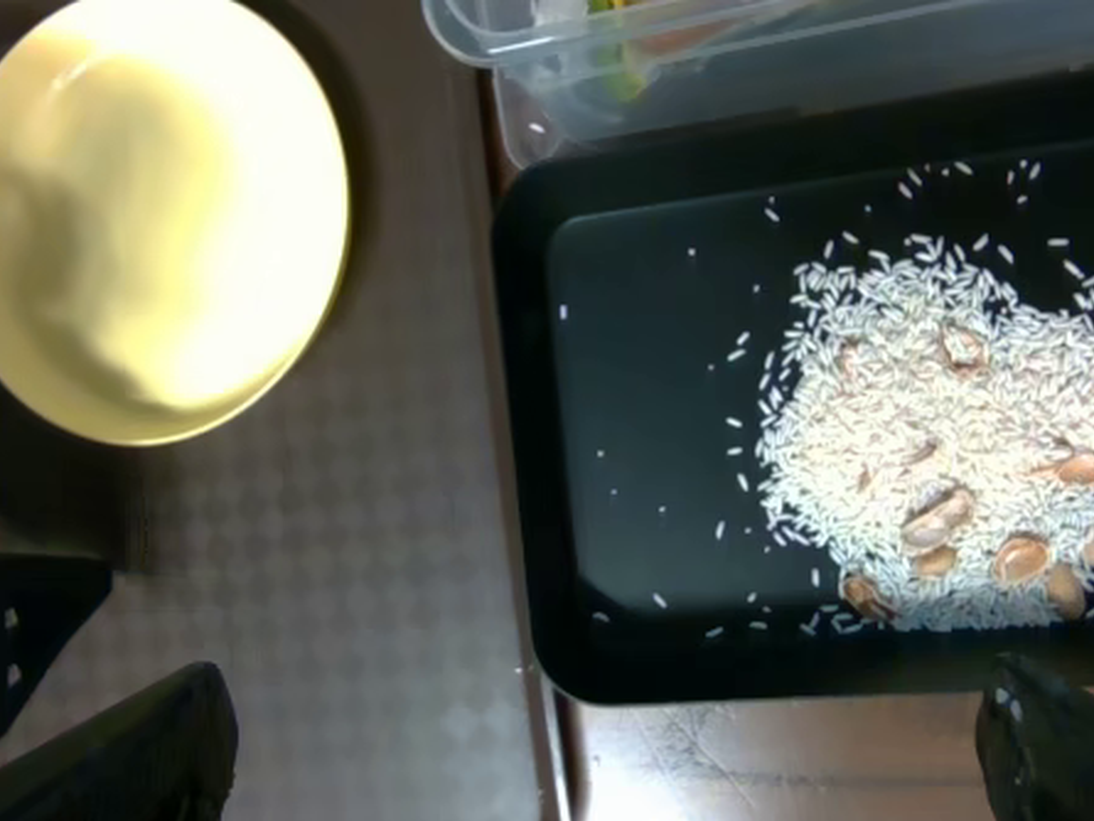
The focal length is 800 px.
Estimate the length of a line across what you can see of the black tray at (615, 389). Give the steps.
True span ≈ 19.1 cm
Edges: (936, 99), (961, 686)
Span in the image = √((961 - 936)² + (686 - 99)²) = 588 px
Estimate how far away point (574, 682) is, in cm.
27.6
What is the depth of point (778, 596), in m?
0.293
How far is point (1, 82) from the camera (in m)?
0.333
